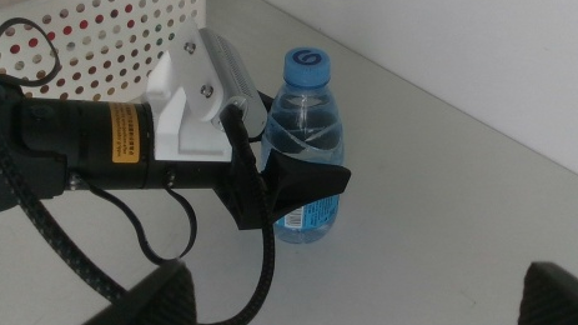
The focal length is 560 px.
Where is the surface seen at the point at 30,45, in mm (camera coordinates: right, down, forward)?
(-216, -98, 488)

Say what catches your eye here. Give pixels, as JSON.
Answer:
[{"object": "clear blue-capped water bottle", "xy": [305, 138]}]

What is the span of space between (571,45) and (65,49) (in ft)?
1.501

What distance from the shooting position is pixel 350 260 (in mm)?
464

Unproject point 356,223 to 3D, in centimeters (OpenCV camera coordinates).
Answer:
(6.0, 5.3, 49.6)

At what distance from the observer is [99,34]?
0.534 meters

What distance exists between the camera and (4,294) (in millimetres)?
424

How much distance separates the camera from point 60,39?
0.507 metres

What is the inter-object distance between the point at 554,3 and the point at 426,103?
0.187 m

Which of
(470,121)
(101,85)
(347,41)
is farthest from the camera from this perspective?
(347,41)

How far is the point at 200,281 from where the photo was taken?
0.441m

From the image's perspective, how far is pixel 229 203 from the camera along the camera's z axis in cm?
36.1

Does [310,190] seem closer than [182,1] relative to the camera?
Yes

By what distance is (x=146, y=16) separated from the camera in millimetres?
568

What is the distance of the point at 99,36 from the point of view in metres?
0.536

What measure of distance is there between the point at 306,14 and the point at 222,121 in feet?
1.554

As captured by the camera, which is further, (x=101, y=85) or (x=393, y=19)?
(x=393, y=19)

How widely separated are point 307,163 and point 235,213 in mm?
68
